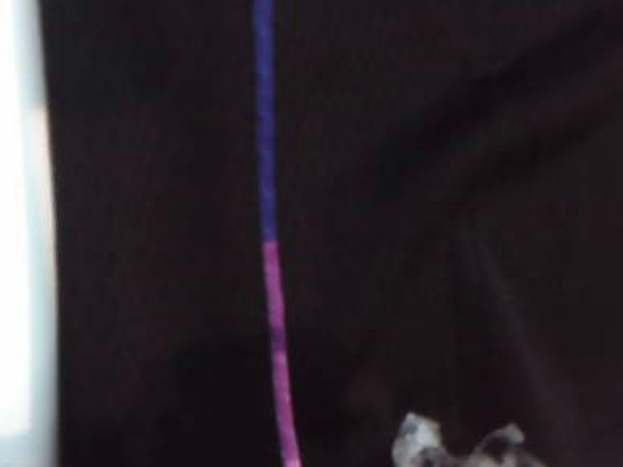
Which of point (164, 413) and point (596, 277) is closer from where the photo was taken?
point (164, 413)

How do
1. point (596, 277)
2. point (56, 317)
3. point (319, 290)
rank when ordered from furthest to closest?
1. point (596, 277)
2. point (319, 290)
3. point (56, 317)

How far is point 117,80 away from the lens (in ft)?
0.351

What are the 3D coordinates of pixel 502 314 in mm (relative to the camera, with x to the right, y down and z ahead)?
(43, 18, 169)

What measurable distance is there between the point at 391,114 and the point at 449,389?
2.48 inches

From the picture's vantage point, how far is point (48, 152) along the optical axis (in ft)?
0.338

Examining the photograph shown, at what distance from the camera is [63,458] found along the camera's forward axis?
0.110 m

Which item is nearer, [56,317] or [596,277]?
[56,317]

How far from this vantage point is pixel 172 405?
0.392 feet

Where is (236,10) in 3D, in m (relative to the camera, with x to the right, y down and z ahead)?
(-0.012, -0.037, 0.118)

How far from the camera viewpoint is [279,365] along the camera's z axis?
13.3 centimetres

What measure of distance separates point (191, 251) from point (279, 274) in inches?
0.76

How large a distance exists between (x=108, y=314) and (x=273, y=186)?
0.037 m

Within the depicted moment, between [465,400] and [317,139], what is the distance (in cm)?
7.3

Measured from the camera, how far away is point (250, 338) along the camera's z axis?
0.128 meters

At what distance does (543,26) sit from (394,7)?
49 millimetres

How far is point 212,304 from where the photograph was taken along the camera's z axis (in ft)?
0.402

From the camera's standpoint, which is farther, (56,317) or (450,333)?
(450,333)

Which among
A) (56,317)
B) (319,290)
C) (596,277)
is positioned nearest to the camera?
(56,317)

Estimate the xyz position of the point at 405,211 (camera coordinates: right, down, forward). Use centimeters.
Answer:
(1.9, -0.4, 14.5)

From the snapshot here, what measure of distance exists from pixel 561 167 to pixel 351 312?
71 mm

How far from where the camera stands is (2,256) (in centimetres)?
10.1

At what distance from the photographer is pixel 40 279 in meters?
0.105
